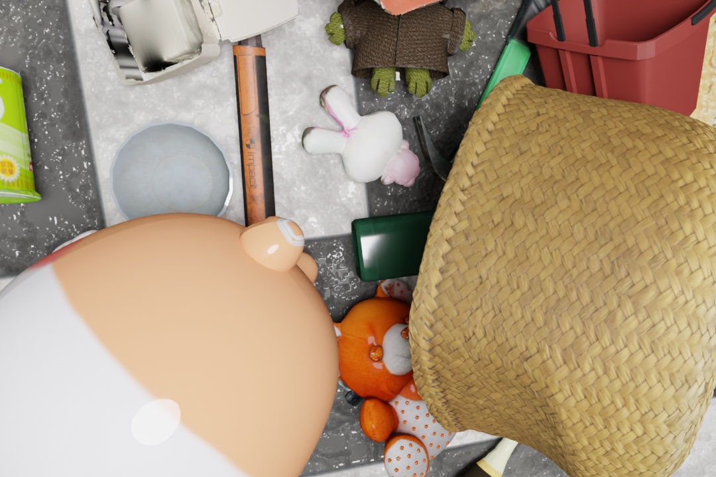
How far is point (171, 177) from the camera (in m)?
0.541
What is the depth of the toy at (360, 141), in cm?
59.6
